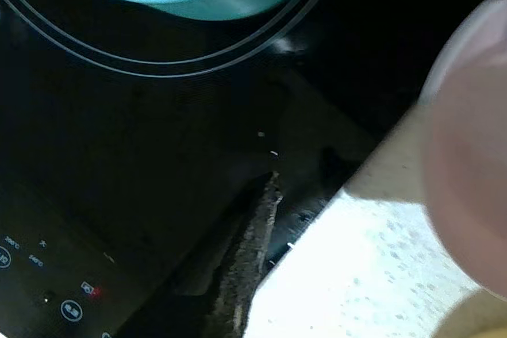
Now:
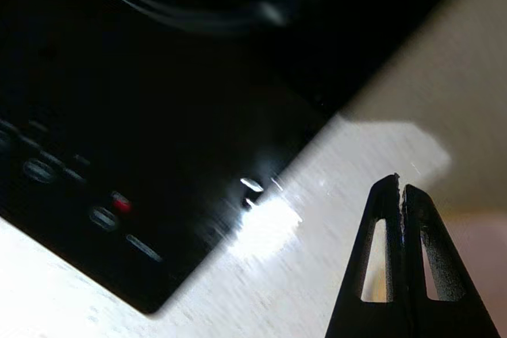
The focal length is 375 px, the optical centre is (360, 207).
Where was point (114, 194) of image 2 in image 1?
[84, 285]
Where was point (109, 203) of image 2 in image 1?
[79, 294]
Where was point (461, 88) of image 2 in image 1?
out of view
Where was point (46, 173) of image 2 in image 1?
[3, 258]
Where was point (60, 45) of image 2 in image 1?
[4, 108]
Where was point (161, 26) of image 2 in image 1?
[114, 74]
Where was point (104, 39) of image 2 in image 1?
[51, 97]
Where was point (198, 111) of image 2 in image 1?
[166, 178]
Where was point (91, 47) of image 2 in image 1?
[38, 108]
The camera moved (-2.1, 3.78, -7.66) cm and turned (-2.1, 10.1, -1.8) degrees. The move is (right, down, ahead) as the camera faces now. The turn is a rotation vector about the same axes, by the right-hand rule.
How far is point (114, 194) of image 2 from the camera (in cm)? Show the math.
Match in image 1: (84, 285)
Lens distortion: small
Without the rotation = (84, 285) rotated by (2.1, -10.1, 1.8) degrees = (-34, 271)
Shift in x = -34 - 114 = -148 px
Pixels from centre = -34 - 360 = -394 px
Depth = (focal length × move right - pixels from centre × move ahead) / shift = (375 × (-2.1) - (-394) × (-7.66)) / (-148) = (-787.5 - 3018.04) / (-148) = -3805.54 / (-148) = 25.7 cm
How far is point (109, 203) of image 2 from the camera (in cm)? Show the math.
Match in image 1: (79, 294)
Lens distortion: small
Without the rotation = (79, 294) rotated by (2.1, -10.1, 1.8) degrees = (-41, 282)
Shift in x = -41 - 109 = -150 px
Pixels from centre = -41 - 360 = -401 px
Depth = (focal length × move right - pixels from centre × move ahead) / shift = (375 × (-2.1) - (-401) × (-7.66)) / (-150) = (-787.5 - 3071.66) / (-150) = -3859.16 / (-150) = 25.7 cm
